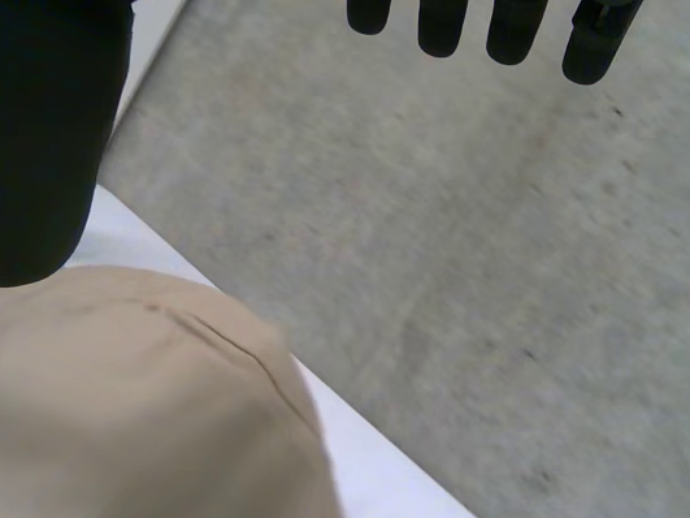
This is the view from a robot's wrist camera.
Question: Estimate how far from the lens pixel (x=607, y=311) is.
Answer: 50.1 cm

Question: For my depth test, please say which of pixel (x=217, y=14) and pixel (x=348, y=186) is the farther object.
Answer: pixel (x=217, y=14)

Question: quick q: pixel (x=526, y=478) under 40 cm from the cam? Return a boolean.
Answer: false

